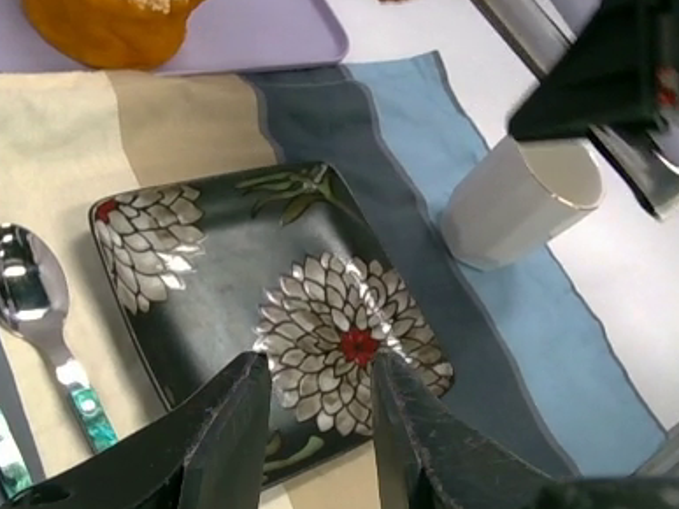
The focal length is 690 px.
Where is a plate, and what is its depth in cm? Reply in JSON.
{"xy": [262, 260], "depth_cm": 45.0}
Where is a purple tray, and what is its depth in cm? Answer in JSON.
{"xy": [265, 16], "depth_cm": 57.5}
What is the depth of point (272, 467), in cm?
37.4
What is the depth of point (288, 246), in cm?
46.5
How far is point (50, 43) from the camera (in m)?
0.455
